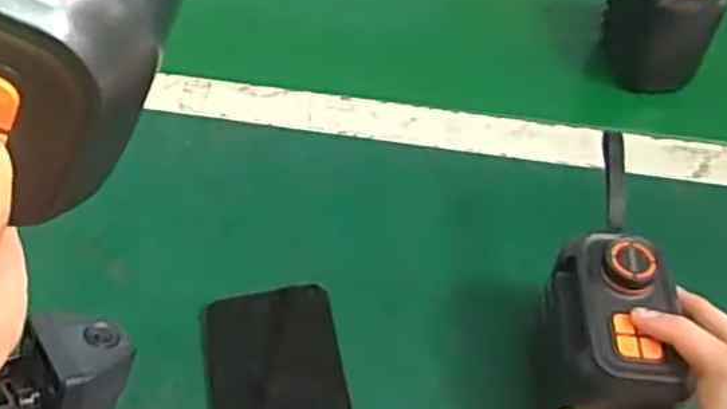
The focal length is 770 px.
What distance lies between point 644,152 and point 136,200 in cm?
36.5

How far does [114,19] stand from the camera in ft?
0.332

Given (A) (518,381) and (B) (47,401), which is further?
(A) (518,381)

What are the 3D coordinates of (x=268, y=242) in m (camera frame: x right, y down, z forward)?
(-0.062, 0.023, 0.494)

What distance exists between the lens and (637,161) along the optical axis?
0.577 m

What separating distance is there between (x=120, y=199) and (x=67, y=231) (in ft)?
0.131

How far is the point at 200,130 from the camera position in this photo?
55.6 centimetres

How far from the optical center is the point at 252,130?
557 mm

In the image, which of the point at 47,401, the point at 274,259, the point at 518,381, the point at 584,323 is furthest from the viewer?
the point at 274,259

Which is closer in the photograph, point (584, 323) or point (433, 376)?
point (584, 323)

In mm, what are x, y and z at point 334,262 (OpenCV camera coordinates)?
(-20, 35, 485)

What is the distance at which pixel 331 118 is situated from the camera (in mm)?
568

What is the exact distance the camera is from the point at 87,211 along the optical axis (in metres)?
0.488

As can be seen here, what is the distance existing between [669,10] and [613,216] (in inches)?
8.67

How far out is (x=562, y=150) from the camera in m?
0.563

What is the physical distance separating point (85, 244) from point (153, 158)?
0.082 meters

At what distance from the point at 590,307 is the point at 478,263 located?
0.098 m

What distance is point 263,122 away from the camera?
1.849 feet

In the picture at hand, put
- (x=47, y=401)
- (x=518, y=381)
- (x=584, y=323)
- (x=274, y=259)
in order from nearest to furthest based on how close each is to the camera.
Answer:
(x=47, y=401) < (x=584, y=323) < (x=518, y=381) < (x=274, y=259)

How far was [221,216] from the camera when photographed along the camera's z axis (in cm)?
50.4

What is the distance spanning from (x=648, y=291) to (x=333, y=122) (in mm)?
262

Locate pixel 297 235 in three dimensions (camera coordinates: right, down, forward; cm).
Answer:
(-4.4, 1.9, 49.6)

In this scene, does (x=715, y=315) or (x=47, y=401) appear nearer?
(x=47, y=401)
